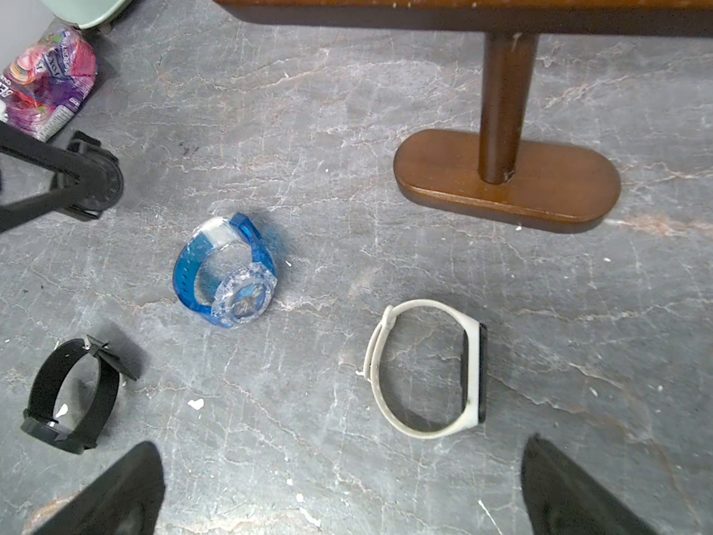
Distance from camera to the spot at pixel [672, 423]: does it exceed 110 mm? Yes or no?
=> yes
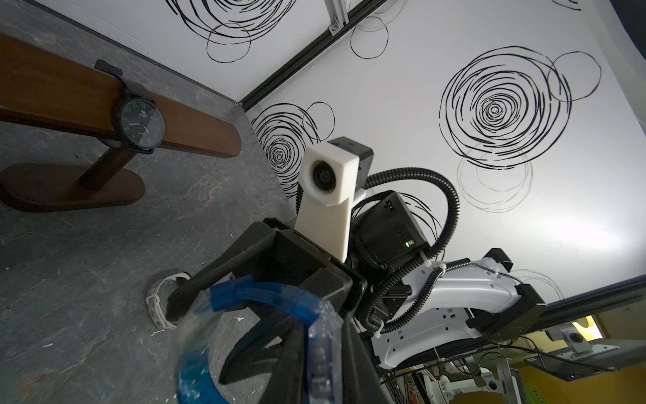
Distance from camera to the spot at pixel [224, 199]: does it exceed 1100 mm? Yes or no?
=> no
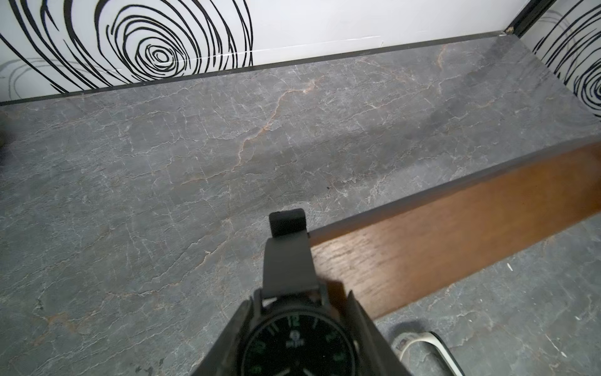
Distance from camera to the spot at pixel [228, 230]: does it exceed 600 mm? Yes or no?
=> no
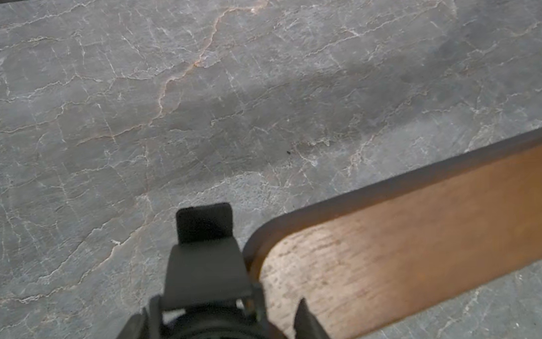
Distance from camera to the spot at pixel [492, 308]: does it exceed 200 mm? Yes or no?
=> yes
